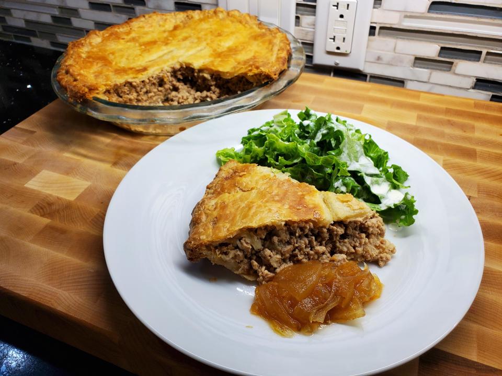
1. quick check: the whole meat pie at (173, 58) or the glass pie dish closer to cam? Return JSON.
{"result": "glass pie dish"}
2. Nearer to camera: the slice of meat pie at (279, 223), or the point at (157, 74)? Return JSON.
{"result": "slice of meat pie at (279, 223)"}
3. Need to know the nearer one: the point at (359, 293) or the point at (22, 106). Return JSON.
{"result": "point at (359, 293)"}
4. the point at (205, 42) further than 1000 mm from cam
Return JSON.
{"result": false}
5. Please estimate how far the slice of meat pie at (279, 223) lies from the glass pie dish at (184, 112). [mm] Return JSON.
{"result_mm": 157}
